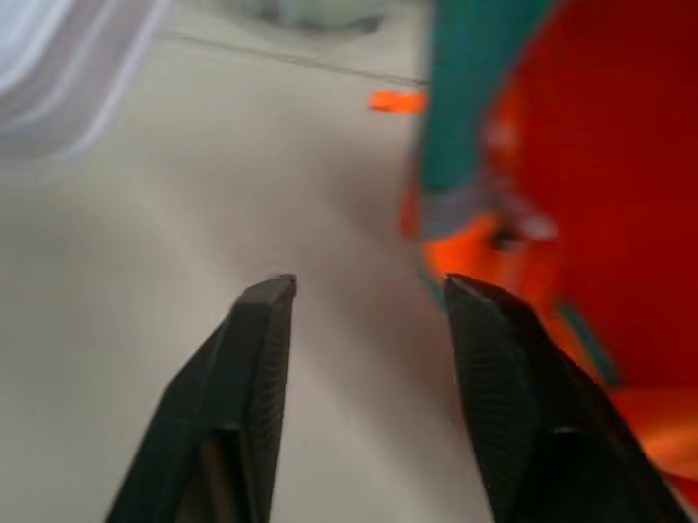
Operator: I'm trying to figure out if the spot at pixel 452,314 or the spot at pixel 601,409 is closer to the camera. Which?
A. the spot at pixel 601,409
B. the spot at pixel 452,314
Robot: A
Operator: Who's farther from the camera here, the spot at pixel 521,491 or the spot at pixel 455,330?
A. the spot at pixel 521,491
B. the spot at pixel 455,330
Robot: B
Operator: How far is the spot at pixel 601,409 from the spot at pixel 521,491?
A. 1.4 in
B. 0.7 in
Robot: B
